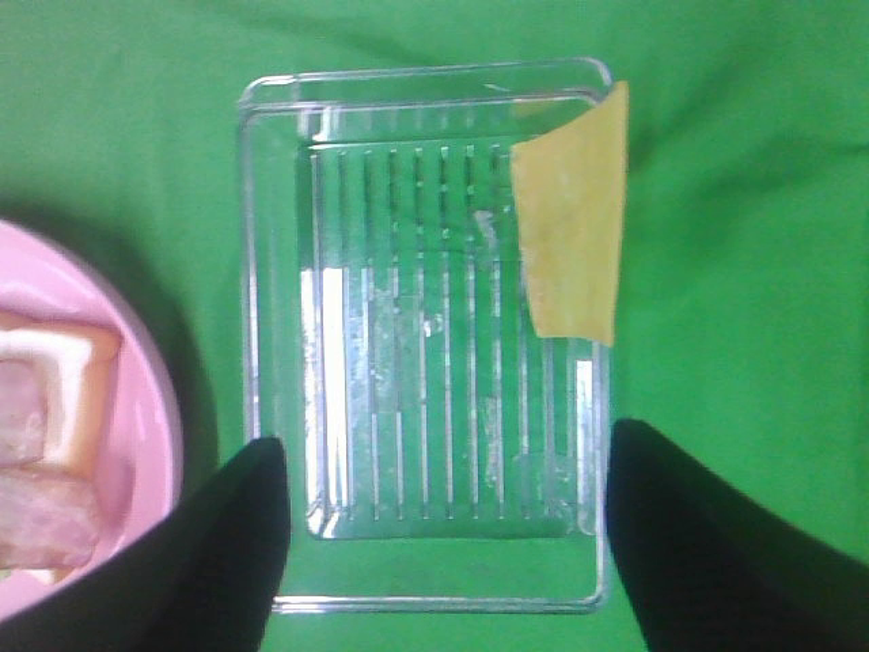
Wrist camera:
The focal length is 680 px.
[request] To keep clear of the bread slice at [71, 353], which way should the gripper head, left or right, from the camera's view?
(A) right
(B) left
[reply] (A) right
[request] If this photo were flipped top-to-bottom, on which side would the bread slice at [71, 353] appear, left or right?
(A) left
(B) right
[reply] (A) left
